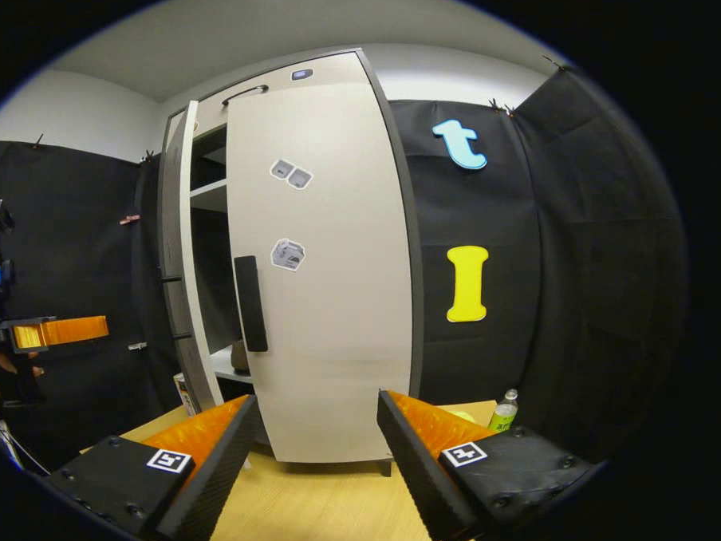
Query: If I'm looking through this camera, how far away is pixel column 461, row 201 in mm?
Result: Around 864 mm.
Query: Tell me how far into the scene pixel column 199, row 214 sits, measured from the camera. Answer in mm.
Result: Around 572 mm.
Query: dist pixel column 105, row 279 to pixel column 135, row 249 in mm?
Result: Around 262 mm.
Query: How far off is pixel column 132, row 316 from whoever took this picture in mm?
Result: Around 857 mm.
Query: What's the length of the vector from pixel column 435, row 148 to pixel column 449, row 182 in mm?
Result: Around 168 mm.
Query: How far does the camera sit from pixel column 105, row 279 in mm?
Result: Around 726 mm.
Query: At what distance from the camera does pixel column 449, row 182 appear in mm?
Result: Around 866 mm.
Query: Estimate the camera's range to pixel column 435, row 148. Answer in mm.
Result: Around 867 mm.
